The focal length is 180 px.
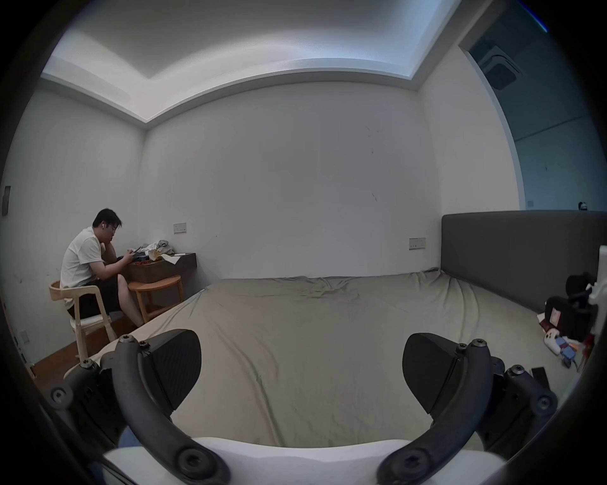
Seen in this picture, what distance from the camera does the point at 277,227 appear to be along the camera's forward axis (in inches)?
56.12

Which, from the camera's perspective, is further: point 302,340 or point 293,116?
point 293,116

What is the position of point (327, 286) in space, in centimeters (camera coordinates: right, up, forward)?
(16.7, -30.2, 122.9)

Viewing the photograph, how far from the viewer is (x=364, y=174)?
1339mm

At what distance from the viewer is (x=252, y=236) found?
1446 mm

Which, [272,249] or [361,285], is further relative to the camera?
[272,249]

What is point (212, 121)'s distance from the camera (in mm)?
1372

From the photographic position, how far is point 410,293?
0.950 metres

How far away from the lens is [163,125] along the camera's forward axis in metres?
1.420

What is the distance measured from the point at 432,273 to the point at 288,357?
4.362 feet

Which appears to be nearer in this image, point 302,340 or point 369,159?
point 302,340

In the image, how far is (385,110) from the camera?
49.64 inches

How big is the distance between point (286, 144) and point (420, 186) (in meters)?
1.206

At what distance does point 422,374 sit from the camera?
2.29 inches

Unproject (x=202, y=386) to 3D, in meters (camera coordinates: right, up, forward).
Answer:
(-0.291, -0.411, 0.353)

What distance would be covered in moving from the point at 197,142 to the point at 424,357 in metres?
2.036

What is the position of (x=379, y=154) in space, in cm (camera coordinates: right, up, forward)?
(63.6, 74.8, 131.2)

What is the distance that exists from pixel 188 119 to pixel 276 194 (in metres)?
1.409

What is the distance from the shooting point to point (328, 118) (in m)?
1.311

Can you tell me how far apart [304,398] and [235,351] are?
0.316m

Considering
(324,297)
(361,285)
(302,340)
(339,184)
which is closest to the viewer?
(302,340)

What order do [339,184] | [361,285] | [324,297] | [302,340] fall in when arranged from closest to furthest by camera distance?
1. [302,340]
2. [324,297]
3. [361,285]
4. [339,184]

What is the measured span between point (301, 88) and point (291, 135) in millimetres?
566
